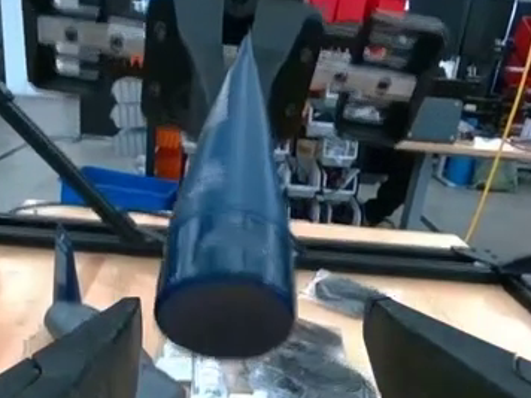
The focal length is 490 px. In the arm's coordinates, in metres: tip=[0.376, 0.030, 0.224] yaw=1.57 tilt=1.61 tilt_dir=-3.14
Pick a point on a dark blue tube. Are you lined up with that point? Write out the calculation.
Dark blue tube: at (224, 289)
Spot straight below the gripper: (252, 317)
Error right in the picture: about -0.008 m
Error up in the picture: about -0.016 m (as if seen from straight overhead; perspective puts the point's pixel above the landing spot)
Picture right, in the arm's axes = (cos(yaw), sin(yaw)) = (cos(1.57), sin(1.57)) = (0.001, 1.000)
Picture up, in the arm's axes = (-sin(yaw), cos(yaw)) = (-1.000, 0.001)
Move = error right * picture right + error up * picture up = -0.008 * (0.001, 1.000) + (-0.016) * (-1.000, 0.001) = (0.016, -0.008) m
Goal = tip + move = (0.376, 0.030) + (0.016, -0.008) = (0.392, 0.022) m
Length of the move = sqrt(0.016^2 + (-0.008)^2) = 0.018 m
Lined up (within 0.02 m)? 0.018 < 0.02, so yes
